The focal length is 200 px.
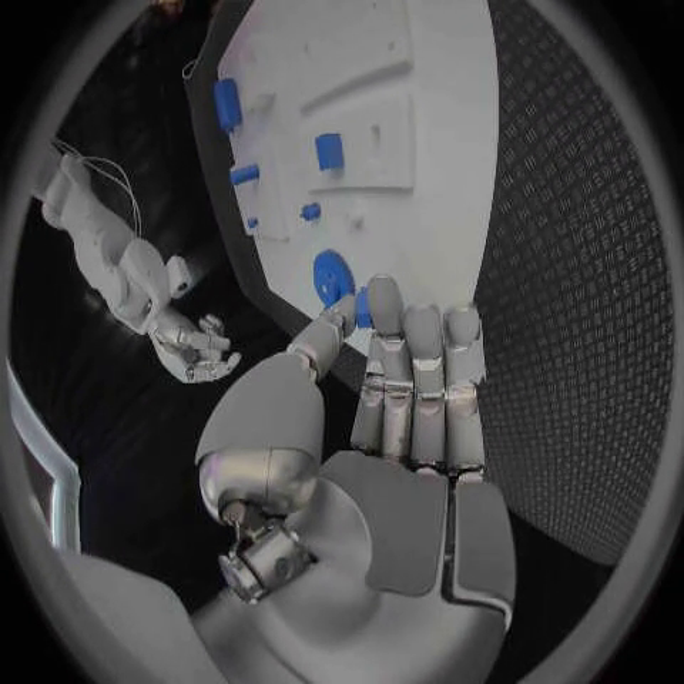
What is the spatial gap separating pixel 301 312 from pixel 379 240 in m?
0.23

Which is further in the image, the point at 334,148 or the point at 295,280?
the point at 295,280

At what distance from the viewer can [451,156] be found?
86mm

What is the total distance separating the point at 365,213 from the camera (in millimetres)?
150

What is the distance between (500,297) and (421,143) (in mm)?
95

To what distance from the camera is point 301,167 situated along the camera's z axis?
167 millimetres

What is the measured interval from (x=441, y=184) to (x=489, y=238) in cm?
4.1

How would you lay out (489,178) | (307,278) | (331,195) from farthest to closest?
1. (307,278)
2. (331,195)
3. (489,178)

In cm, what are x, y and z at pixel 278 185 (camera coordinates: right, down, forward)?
(-8.4, -15.5, 20.4)

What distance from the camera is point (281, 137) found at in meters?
0.16

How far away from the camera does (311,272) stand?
25.7 centimetres

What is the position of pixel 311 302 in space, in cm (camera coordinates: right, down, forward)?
(-5.4, -4.9, 29.9)

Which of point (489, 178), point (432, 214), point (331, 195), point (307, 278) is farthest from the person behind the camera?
point (307, 278)

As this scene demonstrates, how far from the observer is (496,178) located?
7.4cm

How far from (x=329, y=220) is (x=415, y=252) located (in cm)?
9.3

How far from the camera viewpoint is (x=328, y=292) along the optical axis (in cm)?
21.1

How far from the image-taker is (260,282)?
0.47 m

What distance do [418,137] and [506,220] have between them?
6.7cm

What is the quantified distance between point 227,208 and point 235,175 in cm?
30.5

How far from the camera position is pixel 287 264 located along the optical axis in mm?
297

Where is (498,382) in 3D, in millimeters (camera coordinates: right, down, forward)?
(127, 27, 133)

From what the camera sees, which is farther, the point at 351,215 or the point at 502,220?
the point at 351,215
